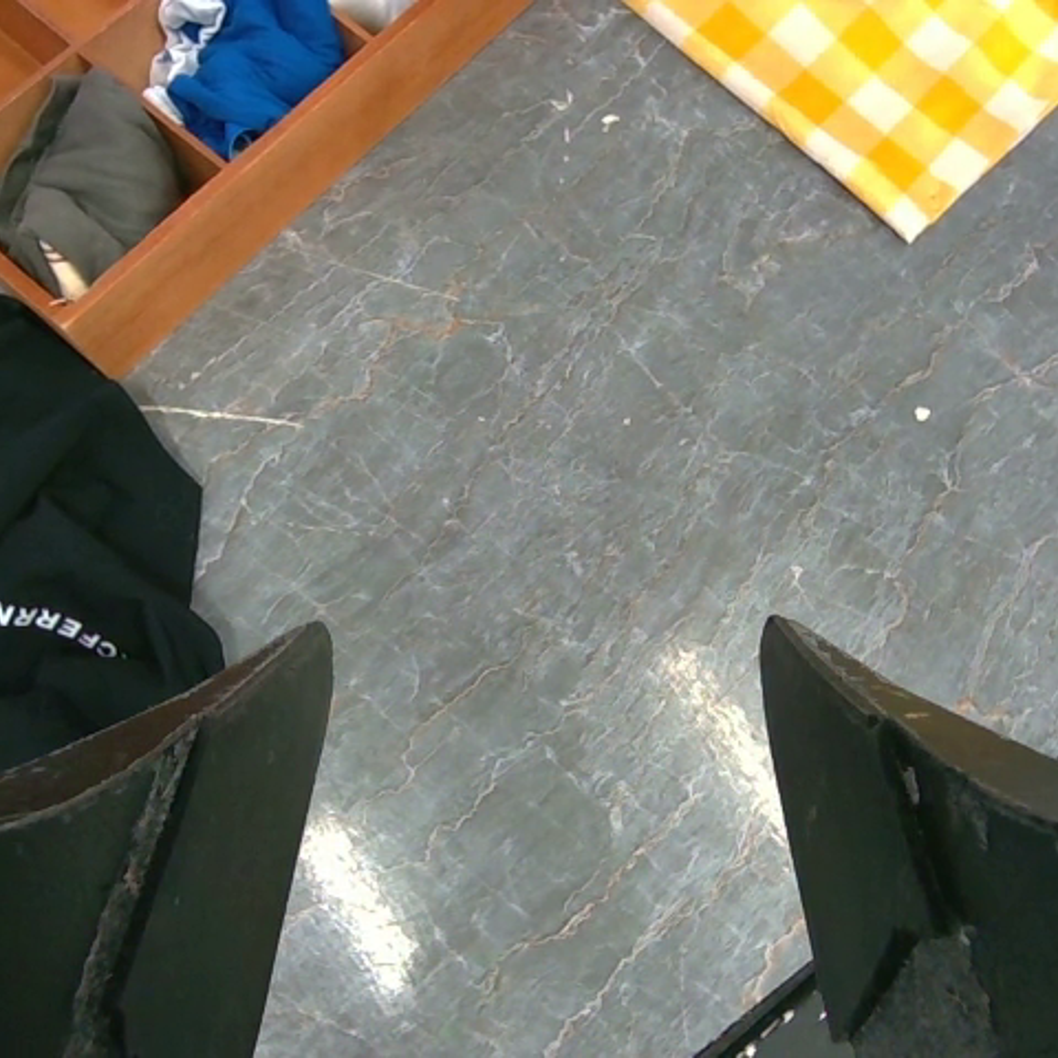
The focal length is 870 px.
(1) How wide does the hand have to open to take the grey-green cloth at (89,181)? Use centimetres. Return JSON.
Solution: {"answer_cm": 7.6}
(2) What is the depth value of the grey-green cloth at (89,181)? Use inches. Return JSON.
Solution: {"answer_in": 13.1}
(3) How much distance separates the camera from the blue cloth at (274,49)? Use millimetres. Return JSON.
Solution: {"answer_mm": 349}
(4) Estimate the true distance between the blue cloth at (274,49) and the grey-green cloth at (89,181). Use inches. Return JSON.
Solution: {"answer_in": 3.6}
